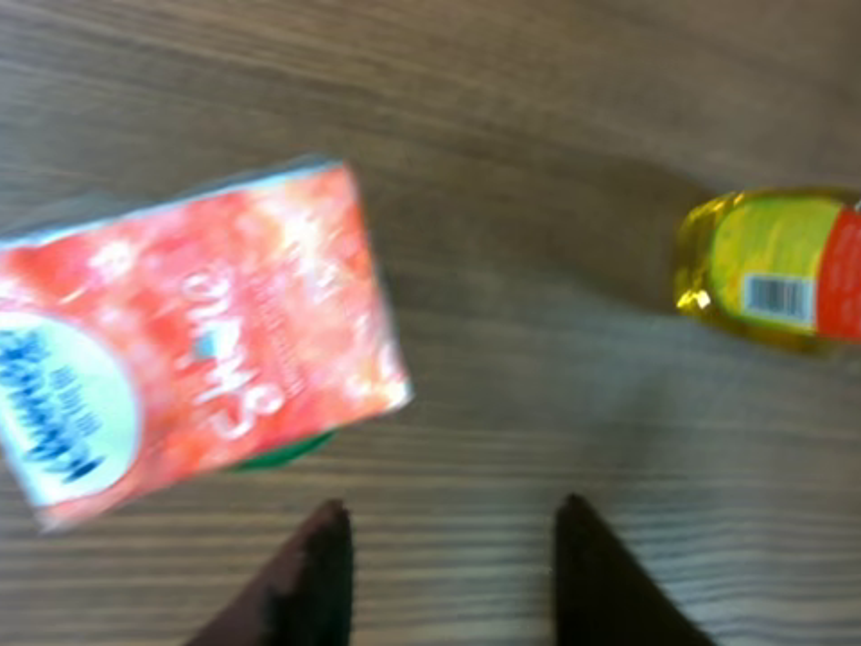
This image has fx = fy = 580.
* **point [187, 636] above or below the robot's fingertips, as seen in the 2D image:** below
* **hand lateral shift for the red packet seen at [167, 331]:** 0.05 metres left
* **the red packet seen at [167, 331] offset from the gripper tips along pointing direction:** 0.02 metres
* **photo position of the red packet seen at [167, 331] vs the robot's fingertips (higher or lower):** higher
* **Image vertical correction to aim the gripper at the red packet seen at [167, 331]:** up
